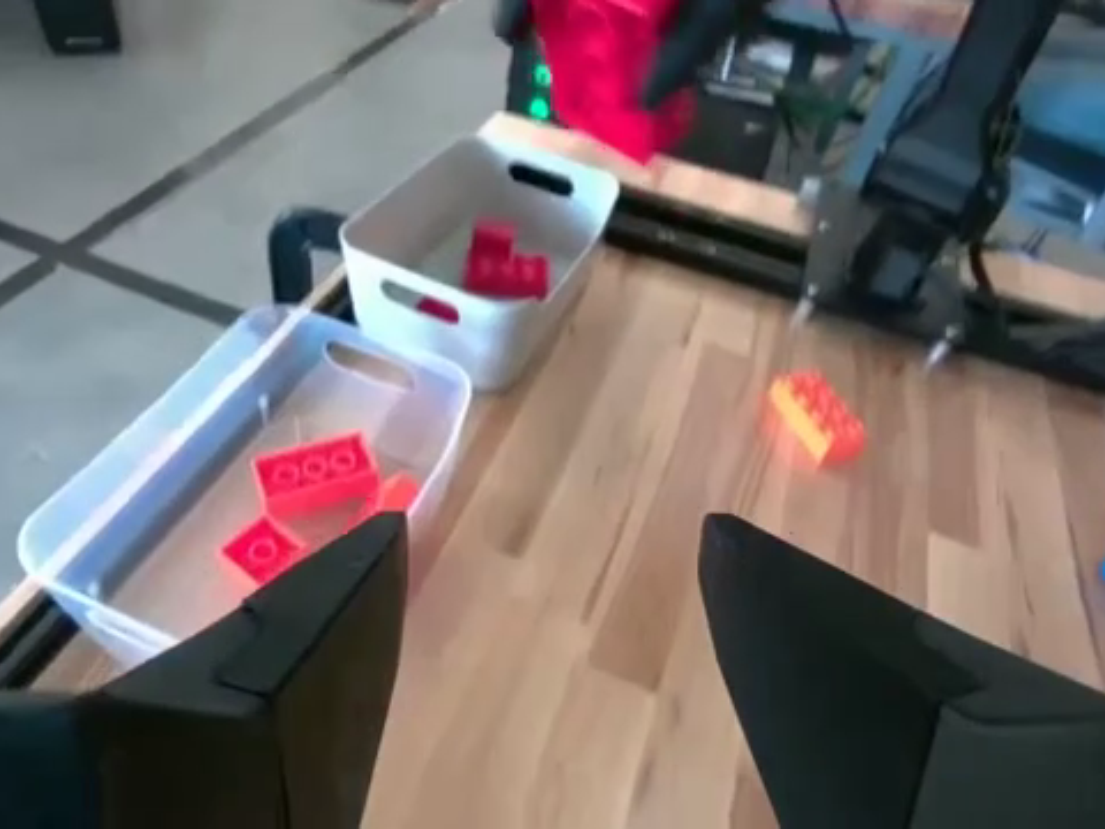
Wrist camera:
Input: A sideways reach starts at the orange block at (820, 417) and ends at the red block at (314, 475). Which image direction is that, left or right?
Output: Left.
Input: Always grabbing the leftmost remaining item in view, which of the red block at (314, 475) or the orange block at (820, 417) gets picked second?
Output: The orange block.
